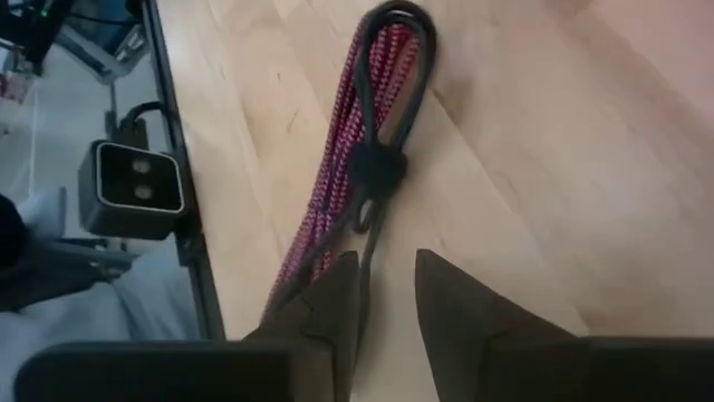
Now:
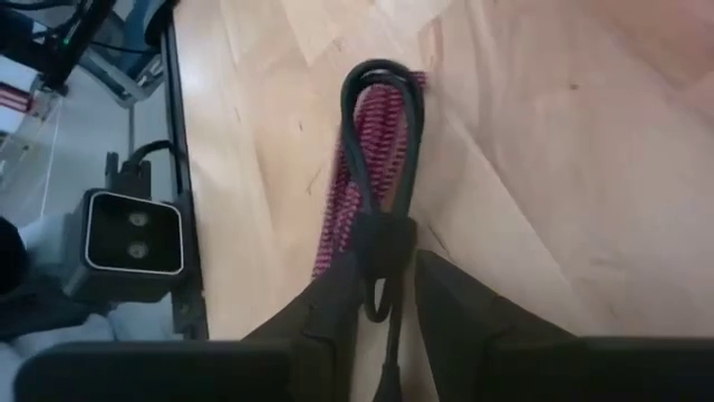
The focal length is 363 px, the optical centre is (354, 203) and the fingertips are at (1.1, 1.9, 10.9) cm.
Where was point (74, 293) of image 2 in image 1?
[92, 228]
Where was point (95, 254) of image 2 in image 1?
[107, 194]
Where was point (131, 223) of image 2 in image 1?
[134, 170]
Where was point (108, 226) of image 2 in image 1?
[115, 172]
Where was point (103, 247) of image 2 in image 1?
[113, 189]
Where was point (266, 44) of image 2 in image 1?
[244, 3]
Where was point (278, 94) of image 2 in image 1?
[257, 49]
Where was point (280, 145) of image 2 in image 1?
[262, 95]
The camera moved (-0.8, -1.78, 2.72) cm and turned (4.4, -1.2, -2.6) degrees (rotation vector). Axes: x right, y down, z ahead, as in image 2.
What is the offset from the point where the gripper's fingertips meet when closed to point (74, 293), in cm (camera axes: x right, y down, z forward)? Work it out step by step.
Match in image 1: (92, 228)
Lens distortion: small
With the camera's turn undone = (92, 228) rotated by (-4.4, 1.2, 2.6) degrees = (100, 244)
Disparity in y = 244 - 293 = -49 px
Pixels from centre = 244 - 203 = 41 px
Depth = (focal length * move down - pixels from centre * move ahead) / disparity = (363 * (-1.78) - 41 * 2.72) / (-49) = (-646.14 - 111.52) / (-49) = -757.66 / (-49) = 15.5 cm
Right of the camera ~ -12.1 cm
Down from the camera ~ 3.9 cm
Offset = (right, down, depth) - fingertips = (-12.1, 3.9, 15.5) - (1.1, 1.9, 10.9) = (-13.2, 2.0, 4.6) cm
Between the fingers? no
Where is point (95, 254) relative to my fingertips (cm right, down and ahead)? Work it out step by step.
Match in image 1: (107, 194)
Lens distortion: small
With the camera's turn undone = (107, 194) rotated by (-4.4, 1.2, 2.6) degrees = (118, 211)
Disparity in y = 211 - 254 = -43 px
Pixels from centre = 211 - 203 = 8 px
Depth = (focal length * move down - pixels from centre * move ahead) / disparity = (363 * (-1.78) - 8 * 2.72) / (-43) = (-646.14 - 21.76) / (-43) = -667.9 / (-43) = 15.5 cm
Right of the camera = (x - centre x) * depth / focal length = (95 - 354) * 15.5 / 363 = -11.1 cm
Down from the camera = (y - centre y) * depth / focal length = (254 - 203) * 15.5 / 363 = 2.2 cm
Offset = (right, down, depth) - fingertips = (-11.1, 2.2, 15.5) - (1.1, 1.9, 10.9) = (-12.2, 0.3, 4.6) cm
Between the fingers? no
